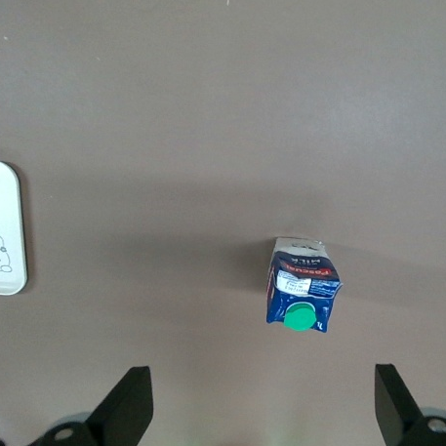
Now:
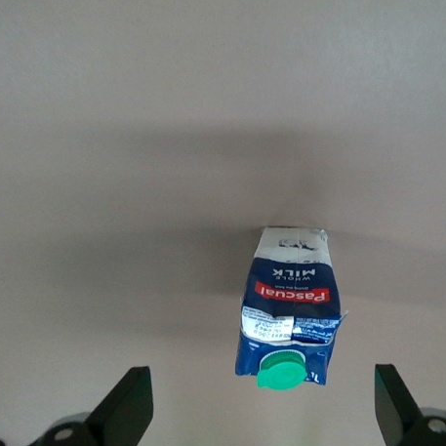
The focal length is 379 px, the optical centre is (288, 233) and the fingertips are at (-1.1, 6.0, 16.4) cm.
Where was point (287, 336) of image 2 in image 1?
[306, 291]
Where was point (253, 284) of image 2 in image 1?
[280, 263]
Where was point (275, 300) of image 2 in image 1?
[296, 272]
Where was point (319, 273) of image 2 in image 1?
[323, 261]
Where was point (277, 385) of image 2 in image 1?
[296, 326]
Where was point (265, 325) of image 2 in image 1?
[293, 282]
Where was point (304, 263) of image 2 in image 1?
[311, 256]
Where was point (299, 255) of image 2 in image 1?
[307, 252]
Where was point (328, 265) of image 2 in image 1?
[328, 259]
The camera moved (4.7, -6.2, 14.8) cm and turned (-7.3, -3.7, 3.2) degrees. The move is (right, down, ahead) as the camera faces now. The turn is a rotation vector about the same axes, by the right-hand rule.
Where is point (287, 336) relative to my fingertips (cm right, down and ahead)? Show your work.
Match in image 1: (306, 291)
Lens distortion: small
Corrected for the turn = (306, 291) rotated by (7.3, 3.7, -3.2) degrees = (332, 241)
Shift in y = 241 - 336 = -95 px
Pixels from centre = 241 - 233 = 8 px
Depth = (focal length × move down - pixels from centre × move ahead) / shift = (379 × (-6.2) - 8 × 14.8) / (-95) = (-2349.8 - 118.4) / (-95) = -2468.2 / (-95) = 26.0 cm
Right of the camera = (x - centre x) × depth / focal length = (287 - 288) × 26.0 / 379 = -0.1 cm
Down from the camera = (y - centre y) × depth / focal length = (336 - 233) × 26.0 / 379 = 7.1 cm
Offset = (right, down, depth) - fingertips = (-0.1, 7.1, 26.0) - (-1.1, 6.0, 16.4) = (1.0, 1.1, 9.6) cm
Between the fingers? no
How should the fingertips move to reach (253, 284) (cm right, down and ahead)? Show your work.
Match in image 1: (280, 263)
Lens distortion: small
Corrected for the turn = (280, 263) rotated by (7.3, 3.7, -3.2) degrees = (305, 214)
Shift in y = 214 - 284 = -70 px
Pixels from centre = 214 - 233 = -19 px
Depth = (focal length × move down - pixels from centre × move ahead) / shift = (379 × (-6.2) - (-19) × 14.8) / (-70) = (-2349.8 - (-281.2)) / (-70) = -2068.6 / (-70) = 29.6 cm
Right of the camera = (x - centre x) × depth / focal length = (253 - 288) × 29.6 / 379 = -2.7 cm
Down from the camera = (y - centre y) × depth / focal length = (284 - 233) × 29.6 / 379 = 4.0 cm
Offset = (right, down, depth) - fingertips = (-2.7, 4.0, 29.6) - (-1.1, 6.0, 16.4) = (-1.6, -2.0, 13.2) cm
Between the fingers? no
